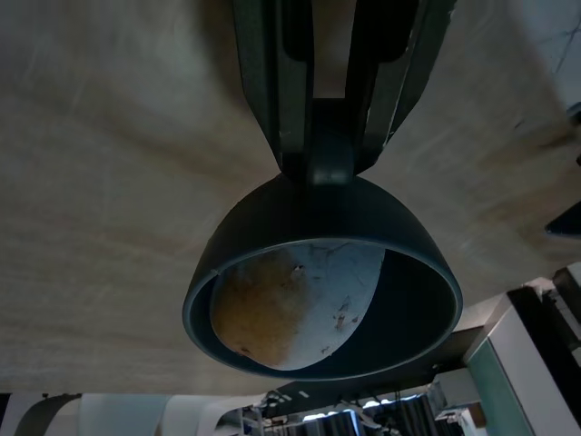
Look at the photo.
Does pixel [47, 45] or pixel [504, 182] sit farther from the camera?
Of pixel [47, 45] and pixel [504, 182], the more distant from the viewpoint is pixel [504, 182].
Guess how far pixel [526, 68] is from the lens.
Pixel [526, 68] is at a depth of 16.2 cm.
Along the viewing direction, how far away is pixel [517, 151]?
Along the camera's viewing axis, pixel [517, 151] is 21.1 cm out.
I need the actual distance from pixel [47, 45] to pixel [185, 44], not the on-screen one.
In the real scene, pixel [47, 45] and pixel [185, 44] are separated by 4.9 cm, point to point.
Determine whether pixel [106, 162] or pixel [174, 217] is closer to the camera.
When pixel [106, 162] and pixel [174, 217] are compared by distance to the camera, the closer is pixel [106, 162].
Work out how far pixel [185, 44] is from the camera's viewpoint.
The z-distance from the camera to pixel [185, 44] is 13.4 cm.
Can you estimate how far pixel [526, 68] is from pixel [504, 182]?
Taking depth into account, pixel [504, 182] and pixel [526, 68] are 9.3 cm apart.
